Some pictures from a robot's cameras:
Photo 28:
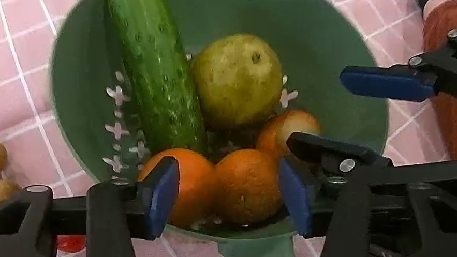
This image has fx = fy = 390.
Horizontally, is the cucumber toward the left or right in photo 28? left
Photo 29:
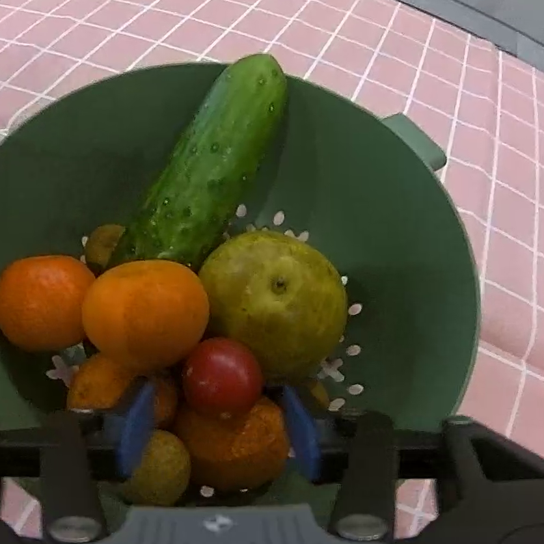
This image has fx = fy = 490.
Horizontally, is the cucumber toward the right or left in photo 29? left
